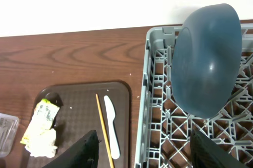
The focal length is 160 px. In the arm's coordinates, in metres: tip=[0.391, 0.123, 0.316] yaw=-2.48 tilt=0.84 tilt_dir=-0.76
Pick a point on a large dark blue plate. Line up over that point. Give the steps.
Large dark blue plate: at (208, 57)
Where the gripper would land: (167, 149)
Gap right in the picture ≈ 0.067 m
Gap up in the picture ≈ 0.109 m
Picture right, in the arm's axes = (cos(yaw), sin(yaw)) = (cos(-2.48), sin(-2.48)) = (-0.789, -0.614)
Picture up, in the arm's axes = (-sin(yaw), cos(yaw)) = (0.614, -0.789)
Move = gap right × picture right + gap up × picture up = 0.067 × (-0.789, -0.614) + 0.109 × (0.614, -0.789) = (0.014, -0.127) m
Goal = tip + move = (0.391, 0.123) + (0.014, -0.127) = (0.405, -0.004) m
Distance to move = √(0.014² + (-0.127)²) = 0.128 m
Already lined up (within 0.02 m)? 0.128 ≥ 0.02, so no
